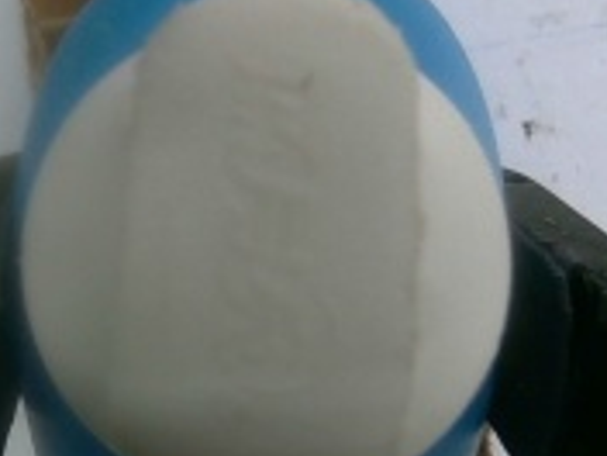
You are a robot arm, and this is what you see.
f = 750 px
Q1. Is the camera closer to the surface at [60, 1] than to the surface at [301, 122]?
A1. no

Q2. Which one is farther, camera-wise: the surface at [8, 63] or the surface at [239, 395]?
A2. the surface at [8, 63]

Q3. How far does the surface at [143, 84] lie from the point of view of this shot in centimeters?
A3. 6.8 cm

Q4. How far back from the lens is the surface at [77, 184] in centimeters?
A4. 6.9 cm

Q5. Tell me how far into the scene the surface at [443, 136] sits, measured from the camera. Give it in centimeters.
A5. 7.4 cm

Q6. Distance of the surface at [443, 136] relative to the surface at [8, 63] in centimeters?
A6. 32.6 cm

